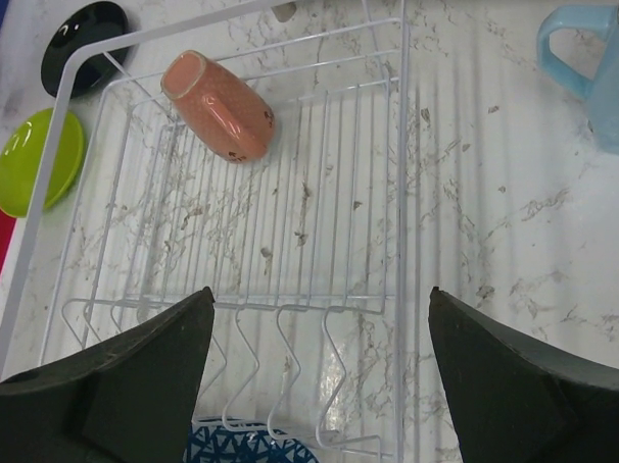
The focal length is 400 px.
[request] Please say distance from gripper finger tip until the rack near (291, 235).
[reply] roughly 22.2cm
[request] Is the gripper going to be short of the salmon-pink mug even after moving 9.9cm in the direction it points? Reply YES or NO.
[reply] YES
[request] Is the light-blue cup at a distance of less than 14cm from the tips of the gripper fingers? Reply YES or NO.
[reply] NO
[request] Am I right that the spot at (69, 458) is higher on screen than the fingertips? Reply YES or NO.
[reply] NO.
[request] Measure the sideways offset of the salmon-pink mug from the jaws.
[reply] That's 7.8cm to the left.
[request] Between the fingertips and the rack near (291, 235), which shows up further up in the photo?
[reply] The rack near (291, 235) is further up in the photo.
